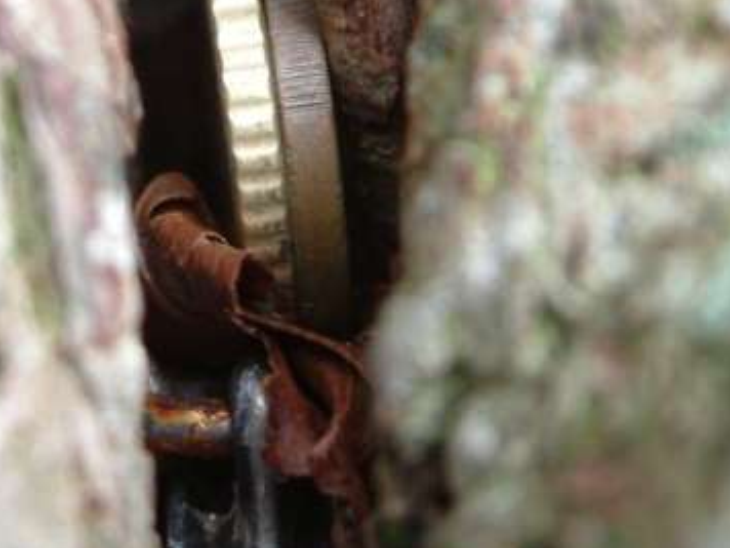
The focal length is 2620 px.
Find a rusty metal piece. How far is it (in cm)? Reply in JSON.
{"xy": [187, 427], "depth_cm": 13.3}
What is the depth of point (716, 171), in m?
0.107
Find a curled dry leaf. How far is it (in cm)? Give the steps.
Position in the image: (242, 319)
Endpoints: (140, 200), (366, 512)
Size in the image = √((366 - 140)² + (512 - 200)²) = 385 px
True size ≈ 1.9 cm
Depth = focal length × true size / size in the image = 2620 × 1.9 / 385 = 12.9 cm
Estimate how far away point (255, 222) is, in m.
0.131
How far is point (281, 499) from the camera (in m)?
0.134
